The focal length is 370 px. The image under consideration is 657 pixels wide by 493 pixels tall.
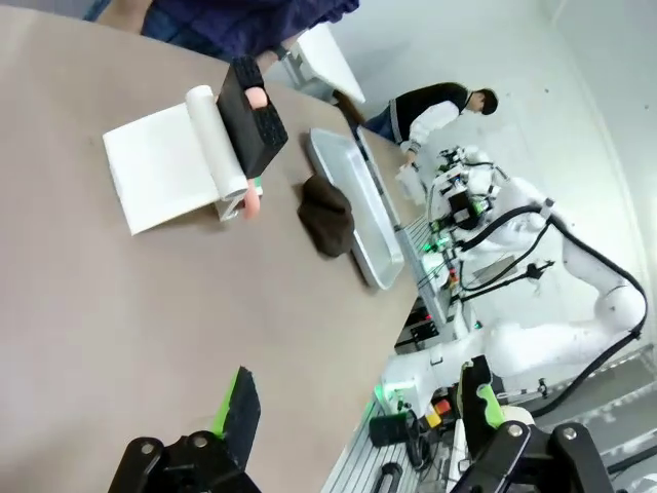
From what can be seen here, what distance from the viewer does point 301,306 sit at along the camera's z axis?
48.2cm

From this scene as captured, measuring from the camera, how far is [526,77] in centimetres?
280.2

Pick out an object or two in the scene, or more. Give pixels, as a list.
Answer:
- roller (221, 139)

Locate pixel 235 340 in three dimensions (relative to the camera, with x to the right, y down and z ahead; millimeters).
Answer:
(-85, 86, 358)

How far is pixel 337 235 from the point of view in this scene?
572 mm

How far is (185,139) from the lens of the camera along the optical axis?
12.54 inches

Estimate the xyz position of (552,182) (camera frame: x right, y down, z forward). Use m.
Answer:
(2.096, -0.652, 2.874)

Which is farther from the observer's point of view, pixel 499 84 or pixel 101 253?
pixel 499 84

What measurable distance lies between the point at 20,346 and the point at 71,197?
123 mm

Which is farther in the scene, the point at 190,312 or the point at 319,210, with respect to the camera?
the point at 319,210

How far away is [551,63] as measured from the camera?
2673 millimetres

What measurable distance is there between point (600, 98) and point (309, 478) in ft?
12.482

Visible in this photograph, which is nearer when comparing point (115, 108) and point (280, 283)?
point (115, 108)

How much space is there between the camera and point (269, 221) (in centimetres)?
49.0

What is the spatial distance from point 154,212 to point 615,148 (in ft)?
12.406

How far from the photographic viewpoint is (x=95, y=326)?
233mm

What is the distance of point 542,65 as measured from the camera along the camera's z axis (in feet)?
8.904

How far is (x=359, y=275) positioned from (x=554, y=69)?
132.92 inches
